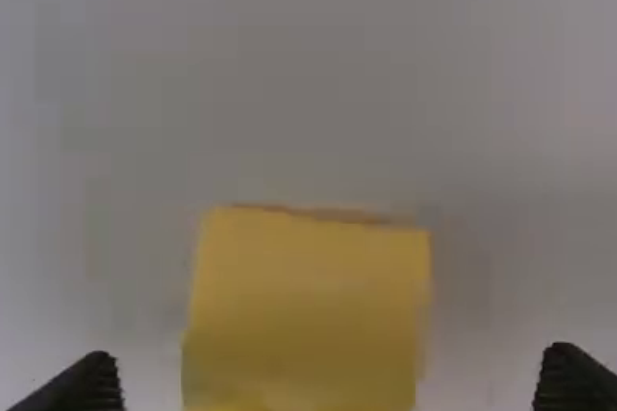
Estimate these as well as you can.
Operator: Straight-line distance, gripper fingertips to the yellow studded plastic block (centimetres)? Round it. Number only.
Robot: 2
